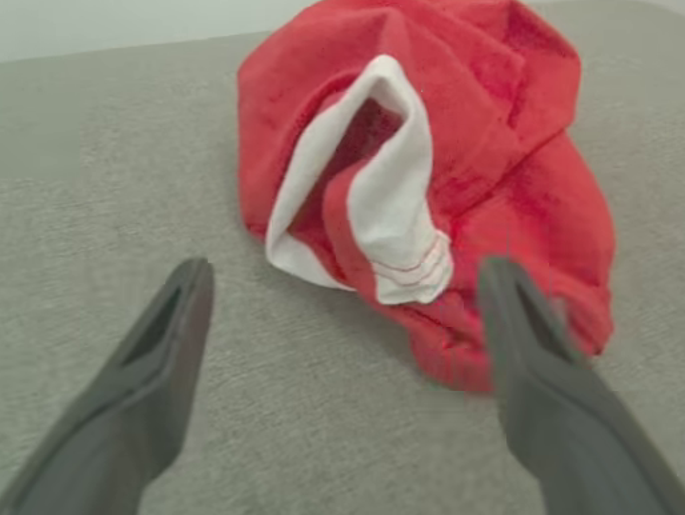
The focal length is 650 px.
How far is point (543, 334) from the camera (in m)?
0.09
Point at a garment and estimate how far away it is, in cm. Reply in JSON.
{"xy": [416, 172], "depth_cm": 20.1}
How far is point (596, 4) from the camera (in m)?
0.61
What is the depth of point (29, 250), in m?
0.25
